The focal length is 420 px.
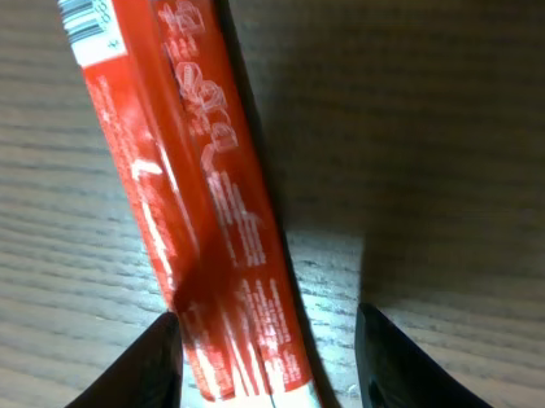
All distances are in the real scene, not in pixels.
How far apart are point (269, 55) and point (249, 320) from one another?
0.058 meters

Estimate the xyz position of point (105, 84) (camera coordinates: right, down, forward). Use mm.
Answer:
(-32, -23, 79)

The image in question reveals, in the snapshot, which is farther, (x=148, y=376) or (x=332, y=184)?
(x=332, y=184)

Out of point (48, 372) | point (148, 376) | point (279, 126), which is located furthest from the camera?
point (48, 372)

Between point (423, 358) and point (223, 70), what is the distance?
0.206 ft

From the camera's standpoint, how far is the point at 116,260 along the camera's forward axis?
0.353ft

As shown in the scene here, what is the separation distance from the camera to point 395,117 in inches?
3.42

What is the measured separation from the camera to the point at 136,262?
107 millimetres

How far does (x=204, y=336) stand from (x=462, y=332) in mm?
61

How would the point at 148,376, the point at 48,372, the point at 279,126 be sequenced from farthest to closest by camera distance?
the point at 48,372
the point at 279,126
the point at 148,376

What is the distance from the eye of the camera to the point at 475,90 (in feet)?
0.273

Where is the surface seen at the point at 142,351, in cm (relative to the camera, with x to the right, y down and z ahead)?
(-2.3, 2.6, 7.3)

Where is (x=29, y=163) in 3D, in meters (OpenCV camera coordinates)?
(-0.060, -0.010, 0.101)

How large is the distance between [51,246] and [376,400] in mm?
87

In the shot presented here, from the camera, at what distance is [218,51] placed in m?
0.079

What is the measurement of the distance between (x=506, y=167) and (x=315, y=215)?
0.133 ft

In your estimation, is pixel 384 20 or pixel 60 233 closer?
pixel 384 20

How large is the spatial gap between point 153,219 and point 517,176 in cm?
7.6

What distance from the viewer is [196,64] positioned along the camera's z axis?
78 millimetres

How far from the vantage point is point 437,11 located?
7.9cm

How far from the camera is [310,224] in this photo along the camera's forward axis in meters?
0.097

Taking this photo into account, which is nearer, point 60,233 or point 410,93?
point 410,93

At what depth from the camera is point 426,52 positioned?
0.082 m
